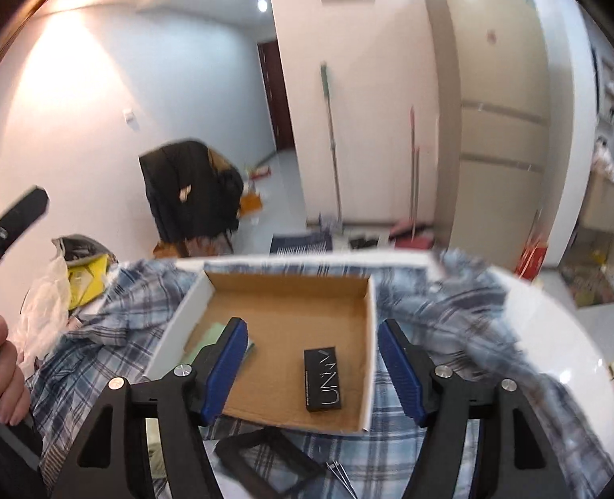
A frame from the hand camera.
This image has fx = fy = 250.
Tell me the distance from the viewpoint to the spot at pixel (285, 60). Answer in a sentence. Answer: The range from the camera to the spot at pixel (285, 60) is 121.3 cm.
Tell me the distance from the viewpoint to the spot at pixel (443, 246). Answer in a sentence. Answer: The range from the camera to the spot at pixel (443, 246) is 128.6 cm.
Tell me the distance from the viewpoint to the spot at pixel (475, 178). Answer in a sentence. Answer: The range from the camera to the spot at pixel (475, 178) is 92.6 cm.
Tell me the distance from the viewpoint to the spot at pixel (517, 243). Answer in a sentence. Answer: The range from the camera to the spot at pixel (517, 243) is 101.8 cm.
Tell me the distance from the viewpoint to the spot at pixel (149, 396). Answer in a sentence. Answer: The range from the camera to the spot at pixel (149, 396) is 5.7 cm.
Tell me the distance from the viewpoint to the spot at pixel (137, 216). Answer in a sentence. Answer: The range from the camera to the spot at pixel (137, 216) is 163.7 cm.
